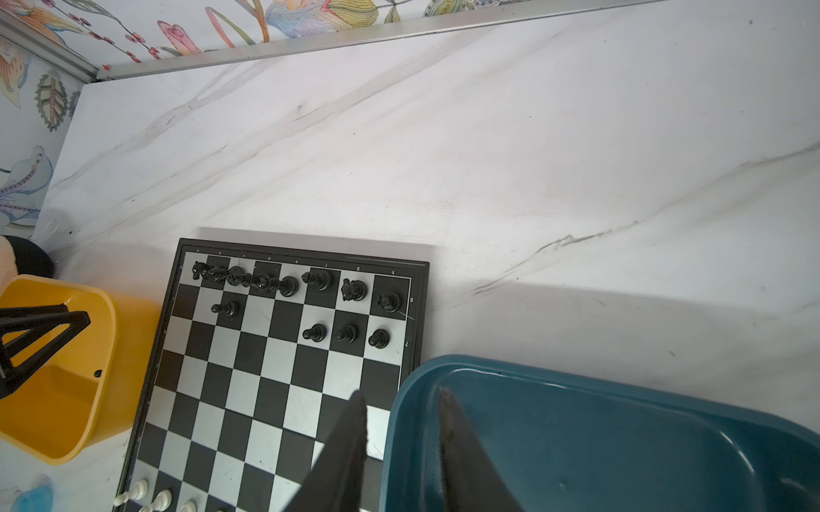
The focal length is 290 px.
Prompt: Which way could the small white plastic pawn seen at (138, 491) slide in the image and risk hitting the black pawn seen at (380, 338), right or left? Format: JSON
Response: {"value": "right"}

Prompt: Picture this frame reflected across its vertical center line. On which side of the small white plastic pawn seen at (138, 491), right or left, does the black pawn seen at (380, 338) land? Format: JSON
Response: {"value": "left"}

